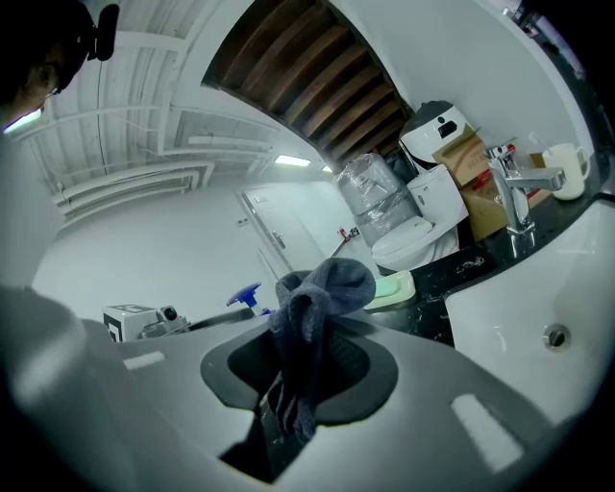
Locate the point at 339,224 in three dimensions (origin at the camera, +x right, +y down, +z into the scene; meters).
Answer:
(1.009, -0.472, 4.101)

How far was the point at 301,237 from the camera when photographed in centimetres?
277.9

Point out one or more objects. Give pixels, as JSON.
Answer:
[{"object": "dark cloth", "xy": [323, 288]}]

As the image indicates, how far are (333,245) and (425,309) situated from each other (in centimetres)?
327.1

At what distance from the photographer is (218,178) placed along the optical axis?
2096 mm

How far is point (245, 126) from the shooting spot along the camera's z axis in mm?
1681

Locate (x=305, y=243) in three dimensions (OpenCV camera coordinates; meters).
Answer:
(0.008, 0.055, 2.779)

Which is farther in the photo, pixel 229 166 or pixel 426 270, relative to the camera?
pixel 229 166

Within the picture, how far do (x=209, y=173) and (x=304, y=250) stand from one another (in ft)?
6.478

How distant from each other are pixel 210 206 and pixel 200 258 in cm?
79.0

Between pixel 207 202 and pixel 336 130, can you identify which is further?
pixel 207 202

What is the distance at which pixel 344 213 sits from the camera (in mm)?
4676

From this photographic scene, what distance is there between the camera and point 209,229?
5.584 ft

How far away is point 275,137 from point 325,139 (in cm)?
110.0

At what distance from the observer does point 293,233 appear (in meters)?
2.686

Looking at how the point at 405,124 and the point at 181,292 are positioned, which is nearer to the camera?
the point at 405,124

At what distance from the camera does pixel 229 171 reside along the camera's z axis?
89.48 inches

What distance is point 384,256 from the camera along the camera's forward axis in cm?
86.3
